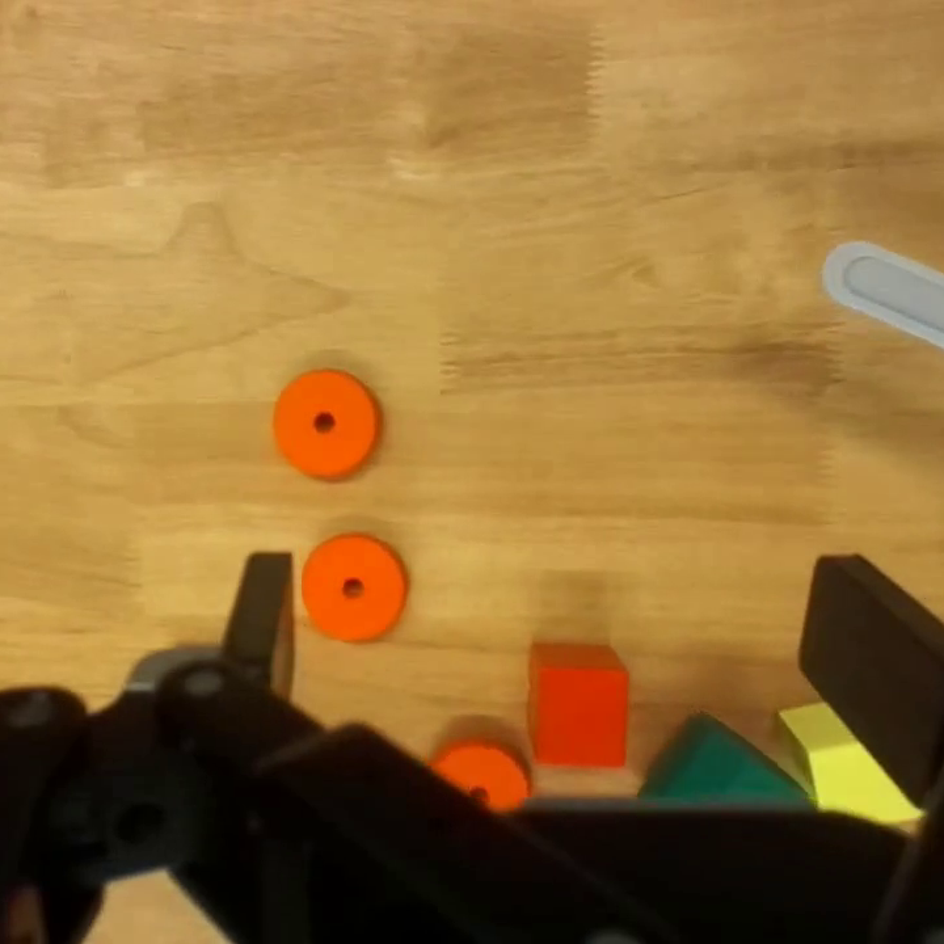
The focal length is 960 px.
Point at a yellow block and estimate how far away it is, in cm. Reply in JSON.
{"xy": [851, 788], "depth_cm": 30.6}
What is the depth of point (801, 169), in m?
0.326
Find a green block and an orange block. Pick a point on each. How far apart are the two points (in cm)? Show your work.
Green block: at (711, 771), depth ≈ 30.4 cm
Orange block: at (577, 673), depth ≈ 30.7 cm
Offset in the image plane ≈ 5.1 cm
Depth offset = 30.7 - 30.4 = 0.3 cm
Distance = sqrt(offset in the image plane^2 + depth offset^2) = sqrt(5.1^2 + 0.3^2) = 5.1 cm
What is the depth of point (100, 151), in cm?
34.3
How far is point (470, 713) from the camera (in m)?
0.344
